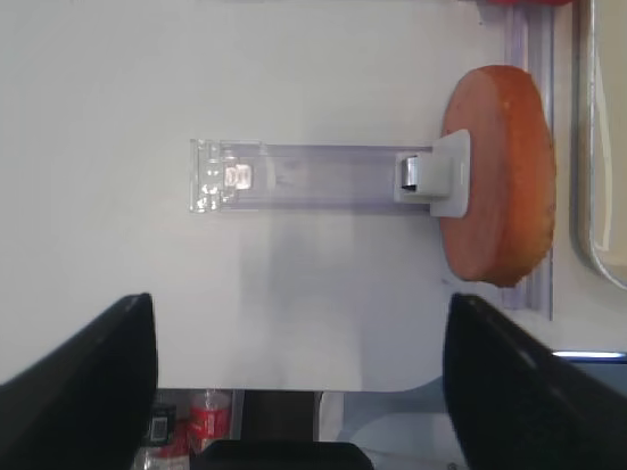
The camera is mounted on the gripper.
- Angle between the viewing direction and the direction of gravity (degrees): 5
